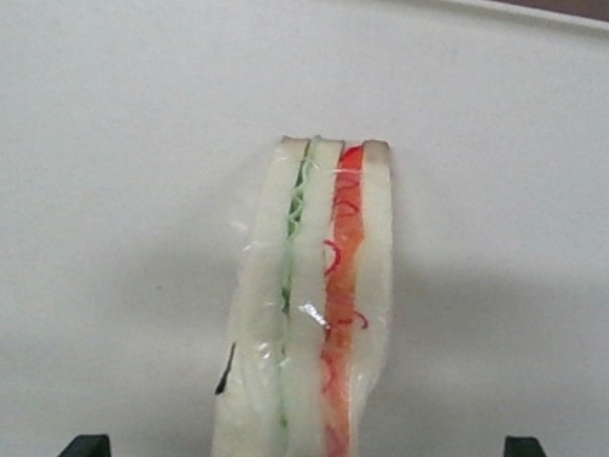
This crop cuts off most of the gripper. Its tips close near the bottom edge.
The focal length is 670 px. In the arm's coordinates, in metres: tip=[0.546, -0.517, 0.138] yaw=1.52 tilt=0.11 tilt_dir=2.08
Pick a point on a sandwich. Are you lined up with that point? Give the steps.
Sandwich: pixel (310, 328)
Spot straight below the gripper: (309, 385)
Error right in the image ≈ 0.001 m
Error up in the image ≈ 0.016 m
Image right, in the arm's axes = (cos(yaw), sin(yaw)) = (cos(1.52), sin(1.52)) = (0.051, 0.999)
Image up, in the arm's axes = (-sin(yaw), cos(yaw)) = (-0.999, 0.051)
Move = error right × image right + error up × image up = 0.001 × (0.051, 0.999) + 0.016 × (-0.999, 0.051) = (-0.016, 0.002) m
Target = tip + move = (0.546, -0.517) + (-0.016, 0.002) = (0.530, -0.515) m
Length of the move = √((-0.016)² + 0.002²) = 0.016 m
Lined up (within 0.02 m)? 0.016 < 0.02, so yes
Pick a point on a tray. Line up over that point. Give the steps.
Tray: pixel (12, 154)
Spot straight below the gripper: (309, 385)
Error right in the image ≈ -0.116 m
Error up in the image ≈ 0.073 m
Image right, in the arm's axes = (cos(yaw), sin(yaw)) = (cos(1.52), sin(1.52)) = (0.051, 0.999)
Image up, in the arm's axes = (-sin(yaw), cos(yaw)) = (-0.999, 0.051)
Move = error right × image right + error up × image up = -0.116 × (0.051, 0.999) + 0.073 × (-0.999, 0.051) = (-0.079, -0.112) m
Target = tip + move = (0.546, -0.517) + (-0.079, -0.112) = (0.467, -0.629) m
Length of the move = √((-0.079)² + (-0.112)²) = 0.137 m
Lined up before the move (within 0.02 m)? 0.137 ≥ 0.02, so no
